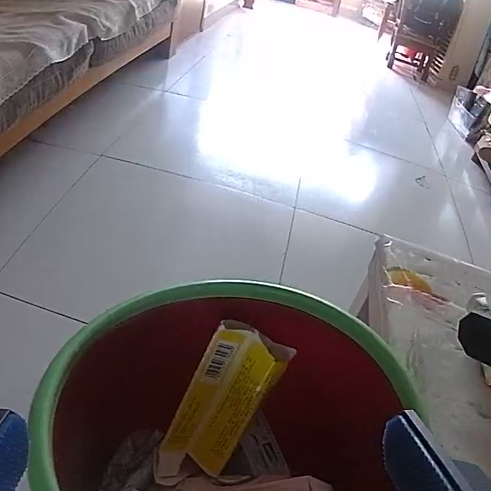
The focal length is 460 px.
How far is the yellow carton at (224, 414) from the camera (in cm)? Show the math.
Real size ≈ 5.2 cm
Edge pixels: (185, 394), (246, 426)
Size in pixels = √((246 − 185)² + (426 − 394)²) = 69 px
Depth = focal length × real size / size in pixels = 460 × 5.2 / 69 = 34.7 cm
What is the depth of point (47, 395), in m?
0.24
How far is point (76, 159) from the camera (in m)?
1.27
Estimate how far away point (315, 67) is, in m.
2.35
